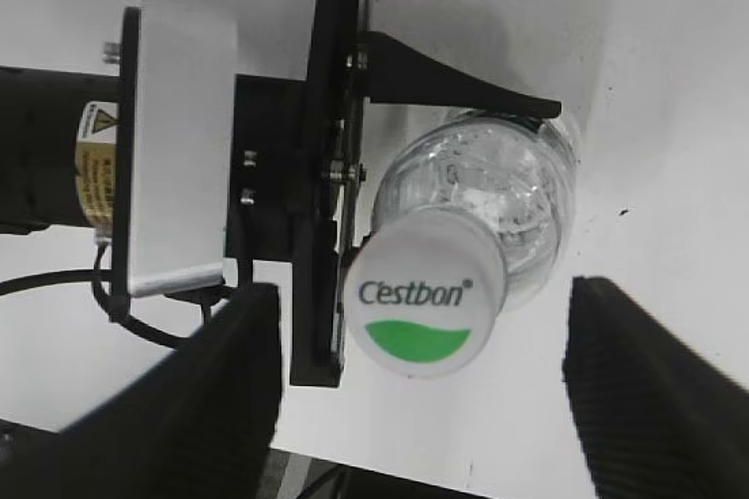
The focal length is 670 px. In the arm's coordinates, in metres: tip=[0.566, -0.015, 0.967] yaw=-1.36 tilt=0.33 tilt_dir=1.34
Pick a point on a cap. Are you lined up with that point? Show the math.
Cap: at (417, 305)
Where the gripper would land: (432, 320)
Offset right in the image ≈ -0.003 m
Offset up in the image ≈ 0.003 m
Image right, in the arm's axes = (cos(yaw), sin(yaw)) = (cos(-1.36), sin(-1.36)) = (0.209, -0.978)
Image up, in the arm's axes = (-sin(yaw), cos(yaw)) = (0.978, 0.209)
Move = offset right × image right + offset up × image up = -0.003 × (0.209, -0.978) + 0.003 × (0.978, 0.209) = (0.002, 0.004) m
Goal = tip + move = (0.566, -0.015) + (0.002, 0.004) = (0.568, -0.011) m
Length of the move = √(0.002² + 0.004²) = 0.004 m
Lined up (within 0.02 m)? 0.004 < 0.02, so yes
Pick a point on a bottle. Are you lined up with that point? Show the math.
Bottle: at (498, 195)
Where the gripper would land: (432, 320)
Offset right in the image ≈ 0.001 m
Offset up in the image ≈ 0.007 m
Image right, in the arm's axes = (cos(yaw), sin(yaw)) = (cos(-1.36), sin(-1.36)) = (0.209, -0.978)
Image up, in the arm's axes = (-sin(yaw), cos(yaw)) = (0.978, 0.209)
Move = offset right × image right + offset up × image up = 0.001 × (0.209, -0.978) + 0.007 × (0.978, 0.209) = (0.007, 0.000) m
Goal = tip + move = (0.566, -0.015) + (0.007, 0.000) = (0.573, -0.015) m
Length of the move = √(0.007² + 0.000²) = 0.007 m
Lined up (within 0.02 m)? 0.007 < 0.02, so yes
